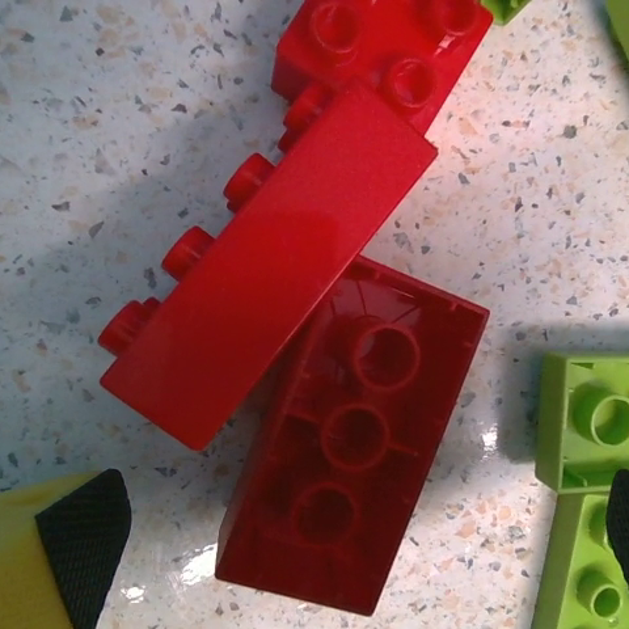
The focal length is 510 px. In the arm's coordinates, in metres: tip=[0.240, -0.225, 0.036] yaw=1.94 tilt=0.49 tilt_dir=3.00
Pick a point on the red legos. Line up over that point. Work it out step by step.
Red legos: at (271, 262)
Spot straight below the gripper: (361, 489)
Offset right in the image ≈ -0.018 m
Offset up in the image ≈ 0.042 m
Image right, in the arm's axes = (cos(yaw), sin(yaw)) = (cos(1.94), sin(1.94)) = (-0.361, 0.933)
Image up, in the arm's axes = (-sin(yaw), cos(yaw)) = (-0.933, -0.361)
Move = offset right × image right + offset up × image up = -0.018 × (-0.361, 0.933) + 0.042 × (-0.933, -0.361) = (-0.033, -0.032) m
Target = tip + move = (0.240, -0.225) + (-0.033, -0.032) = (0.207, -0.257) m
Length of the move = √((-0.033)² + (-0.032)²) = 0.046 m
Lined up already (within 0.02 m)? 0.046 ≥ 0.02, so no
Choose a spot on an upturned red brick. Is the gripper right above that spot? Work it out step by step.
Upturned red brick: at (355, 439)
Spot straight below the gripper: (361, 489)
Offset right in the image ≈ -0.001 m
Offset up in the image ≈ 0.009 m
Image right, in the arm's axes = (cos(yaw), sin(yaw)) = (cos(1.94), sin(1.94)) = (-0.361, 0.933)
Image up, in the arm's axes = (-sin(yaw), cos(yaw)) = (-0.933, -0.361)
Move = offset right × image right + offset up × image up = -0.001 × (-0.361, 0.933) + 0.009 × (-0.933, -0.361) = (-0.008, -0.004) m
Target = tip + move = (0.240, -0.225) + (-0.008, -0.004) = (0.232, -0.229) m
Length of the move = √((-0.008)² + (-0.004)²) = 0.009 m
Lined up (within 0.02 m)? 0.009 < 0.02, so yes
